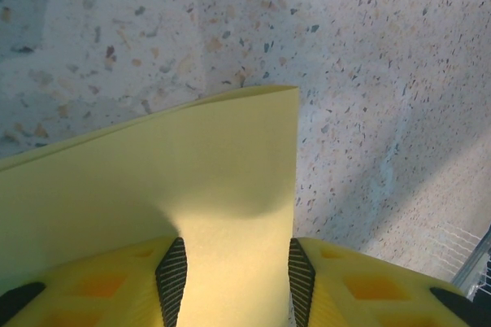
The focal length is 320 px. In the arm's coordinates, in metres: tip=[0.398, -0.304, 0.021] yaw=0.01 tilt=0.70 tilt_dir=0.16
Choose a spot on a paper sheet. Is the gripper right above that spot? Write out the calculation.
Paper sheet: pixel (201, 172)
Spot straight below the gripper: (216, 234)
Gap right in the image: about -0.005 m
Gap up in the image: about 0.024 m
Image right, in the arm's axes = (cos(yaw), sin(yaw)) = (cos(0.01), sin(0.01)) = (1.000, 0.010)
Image up, in the arm's axes = (-sin(yaw), cos(yaw)) = (-0.010, 1.000)
Move = gap right * image right + gap up * image up = -0.005 * (1.000, 0.010) + 0.024 * (-0.010, 1.000) = (-0.005, 0.024) m
Target = tip + move = (0.398, -0.304) + (-0.005, 0.024) = (0.393, -0.280) m
Length of the move = sqrt((-0.005)^2 + 0.024^2) = 0.025 m
Lined up (within 0.02 m)? 0.025 >= 0.02, so no
